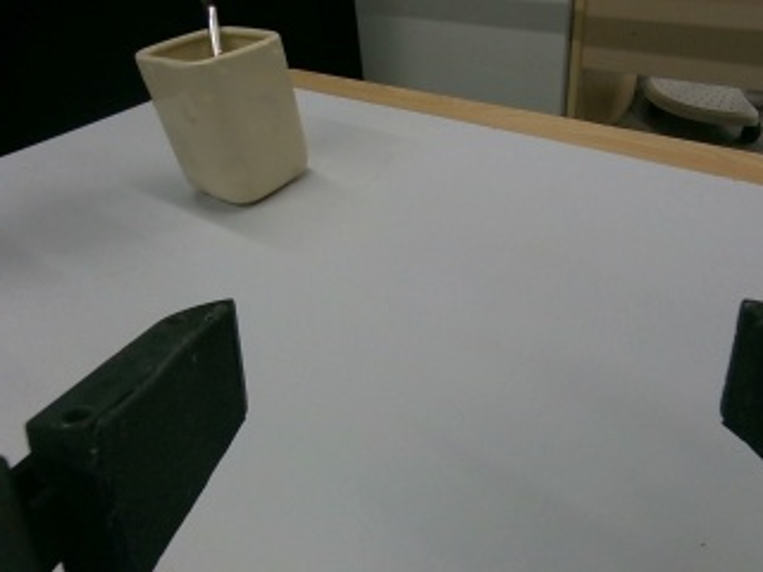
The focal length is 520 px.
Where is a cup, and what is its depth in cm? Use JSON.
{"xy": [227, 110], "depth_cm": 34.5}
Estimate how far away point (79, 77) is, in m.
0.97
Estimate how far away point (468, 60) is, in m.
1.56
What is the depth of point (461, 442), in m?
0.22
